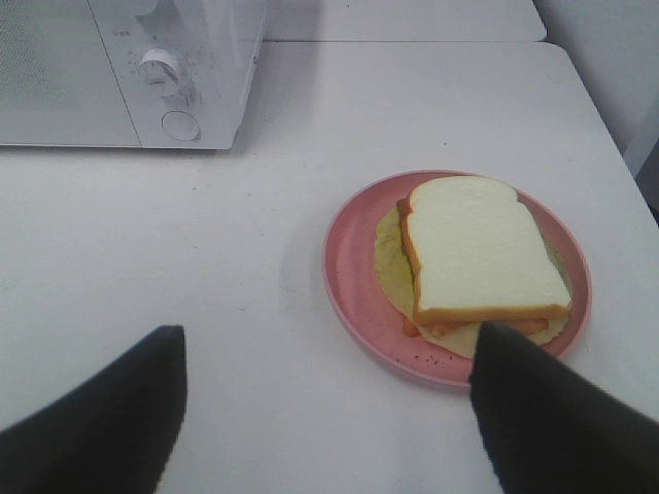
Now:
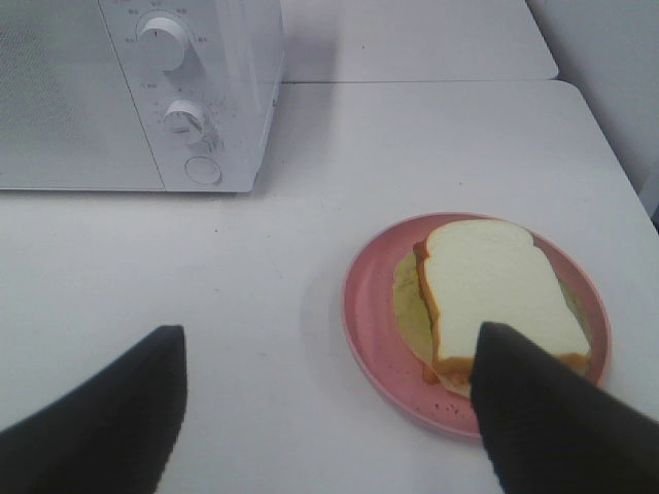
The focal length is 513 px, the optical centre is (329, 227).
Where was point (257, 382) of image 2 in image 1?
[237, 337]
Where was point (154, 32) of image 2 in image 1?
out of view
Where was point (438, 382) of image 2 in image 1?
[418, 334]
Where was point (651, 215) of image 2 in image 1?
[635, 176]
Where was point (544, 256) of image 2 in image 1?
[527, 212]
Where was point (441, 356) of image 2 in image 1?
[421, 308]
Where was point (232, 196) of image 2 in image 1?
[211, 153]
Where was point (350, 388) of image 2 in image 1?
[331, 342]
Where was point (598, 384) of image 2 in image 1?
[578, 335]
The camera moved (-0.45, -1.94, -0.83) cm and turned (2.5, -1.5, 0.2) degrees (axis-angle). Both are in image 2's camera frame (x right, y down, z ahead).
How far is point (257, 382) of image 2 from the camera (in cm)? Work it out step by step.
Same point in image 1: (237, 337)
Lens distortion: small
Corrected for the turn = (237, 337) rotated by (-2.5, 1.5, -0.2) degrees = (250, 360)
Parallax in y = 360 - 382 = -22 px
Pixels from centre = 360 - 227 = 133 px
Depth = (focal length · move down - pixels from centre · move ahead) / parallax = (513 · (-1.94) - 133 · (-0.83)) / (-22) = (-995.22 - (-110.39)) / (-22) = -884.83 / (-22) = 40.2 cm
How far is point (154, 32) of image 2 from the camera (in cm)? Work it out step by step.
Same point in image 1: out of view, so can't triangulate
Estimated depth ≈ 40.3 cm
